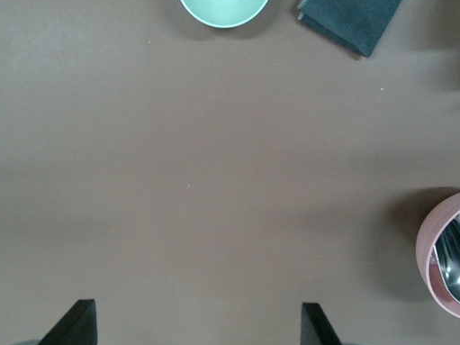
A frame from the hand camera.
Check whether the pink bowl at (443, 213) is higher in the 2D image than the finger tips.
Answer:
yes
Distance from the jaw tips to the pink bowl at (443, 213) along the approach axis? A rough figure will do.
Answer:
around 30 cm
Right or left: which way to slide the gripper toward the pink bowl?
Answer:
right
